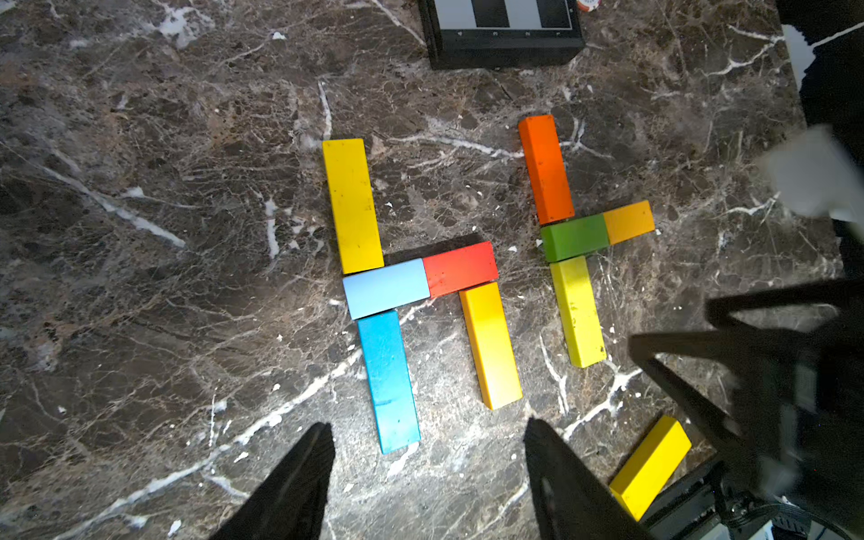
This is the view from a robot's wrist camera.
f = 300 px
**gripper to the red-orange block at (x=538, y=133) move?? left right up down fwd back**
Right: 4.0 inches, then up: 2.4 inches, then forward: 8.9 inches

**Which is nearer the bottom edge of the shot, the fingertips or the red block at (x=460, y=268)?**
The fingertips

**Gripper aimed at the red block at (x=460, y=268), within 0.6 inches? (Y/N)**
N

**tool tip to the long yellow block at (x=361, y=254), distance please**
5.6 inches

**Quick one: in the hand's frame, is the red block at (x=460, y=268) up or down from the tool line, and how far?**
Down: 0.9 inches

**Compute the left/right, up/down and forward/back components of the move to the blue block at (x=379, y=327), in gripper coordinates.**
Left: 1.3 inches, then down: 1.9 inches, then forward: 4.4 inches

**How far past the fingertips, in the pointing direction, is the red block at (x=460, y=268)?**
5.8 inches

